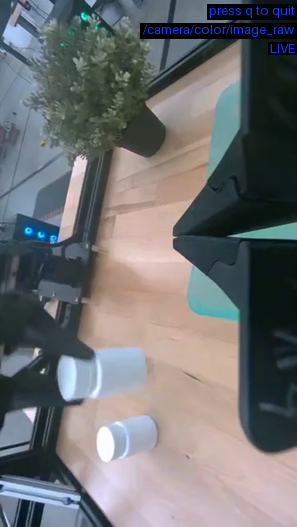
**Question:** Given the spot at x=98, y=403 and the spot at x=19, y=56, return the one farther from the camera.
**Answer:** The spot at x=19, y=56.

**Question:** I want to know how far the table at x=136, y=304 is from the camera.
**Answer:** 431 millimeters.

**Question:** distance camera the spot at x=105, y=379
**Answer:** 213 millimeters.

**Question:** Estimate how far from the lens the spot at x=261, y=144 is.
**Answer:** 41 millimeters.

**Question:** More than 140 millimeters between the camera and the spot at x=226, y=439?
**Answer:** Yes.

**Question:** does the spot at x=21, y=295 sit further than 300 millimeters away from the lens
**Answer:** No.

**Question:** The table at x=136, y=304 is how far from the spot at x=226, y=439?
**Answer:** 218 millimeters.

